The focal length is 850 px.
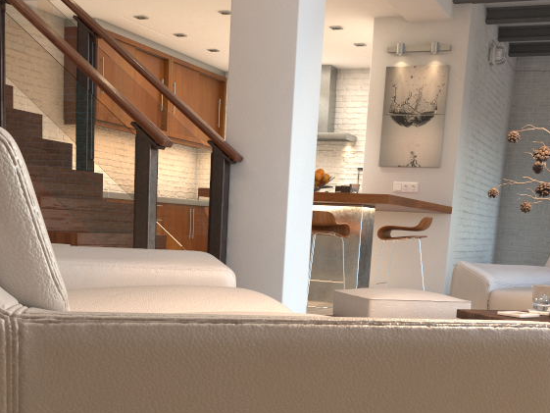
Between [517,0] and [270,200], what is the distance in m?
4.74

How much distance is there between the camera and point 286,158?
5.43 metres

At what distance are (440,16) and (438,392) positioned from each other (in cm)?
844

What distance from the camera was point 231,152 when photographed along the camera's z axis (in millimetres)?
5464

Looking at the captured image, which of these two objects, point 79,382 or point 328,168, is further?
point 328,168

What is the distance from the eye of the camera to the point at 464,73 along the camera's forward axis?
9.25 metres

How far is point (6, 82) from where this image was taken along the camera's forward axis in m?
5.08

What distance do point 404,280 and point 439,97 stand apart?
6.19 ft

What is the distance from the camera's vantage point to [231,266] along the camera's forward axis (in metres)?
5.55

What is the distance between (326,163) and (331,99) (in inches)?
33.9

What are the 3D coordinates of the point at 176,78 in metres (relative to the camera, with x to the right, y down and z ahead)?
(-1.31, -1.64, 12.00)

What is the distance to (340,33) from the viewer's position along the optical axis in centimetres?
1049

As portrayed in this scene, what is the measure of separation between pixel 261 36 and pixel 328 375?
4634mm

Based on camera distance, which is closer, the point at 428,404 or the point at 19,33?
the point at 428,404

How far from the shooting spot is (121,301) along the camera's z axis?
2286 millimetres

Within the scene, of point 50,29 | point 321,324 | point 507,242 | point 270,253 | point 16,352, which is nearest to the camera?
point 16,352

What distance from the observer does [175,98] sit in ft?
18.5

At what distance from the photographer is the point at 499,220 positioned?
12294 millimetres

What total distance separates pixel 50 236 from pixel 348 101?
8.19 meters

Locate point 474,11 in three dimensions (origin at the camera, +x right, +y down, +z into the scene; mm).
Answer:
(2007, -1908, 9397)

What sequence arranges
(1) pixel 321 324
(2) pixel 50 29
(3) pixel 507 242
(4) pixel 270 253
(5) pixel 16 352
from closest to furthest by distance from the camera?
(5) pixel 16 352 → (1) pixel 321 324 → (2) pixel 50 29 → (4) pixel 270 253 → (3) pixel 507 242

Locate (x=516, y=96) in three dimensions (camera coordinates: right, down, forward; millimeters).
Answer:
(3255, -1423, 12310)

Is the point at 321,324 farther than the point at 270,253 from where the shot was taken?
No
